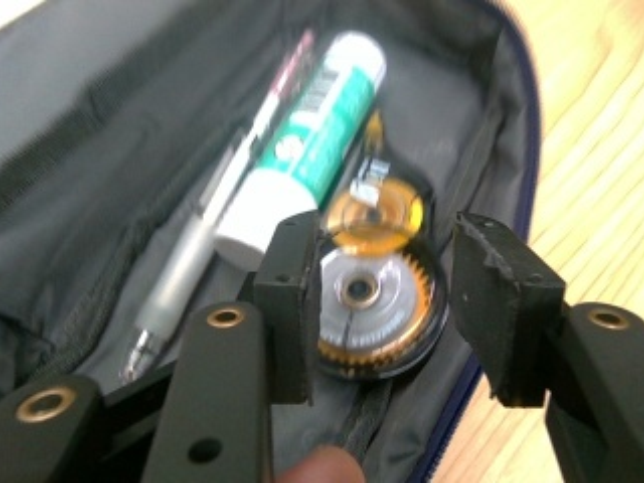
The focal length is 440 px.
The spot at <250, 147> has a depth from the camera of 15.9 cm.
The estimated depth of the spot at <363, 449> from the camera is 12.6 cm.
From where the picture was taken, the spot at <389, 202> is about 14.5 cm away.
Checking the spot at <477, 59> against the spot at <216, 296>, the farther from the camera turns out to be the spot at <477, 59>.
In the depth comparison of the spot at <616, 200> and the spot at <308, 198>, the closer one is the spot at <308, 198>.
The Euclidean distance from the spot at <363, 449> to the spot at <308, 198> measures 7.5 cm.
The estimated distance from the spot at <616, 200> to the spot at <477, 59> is 8.2 cm.
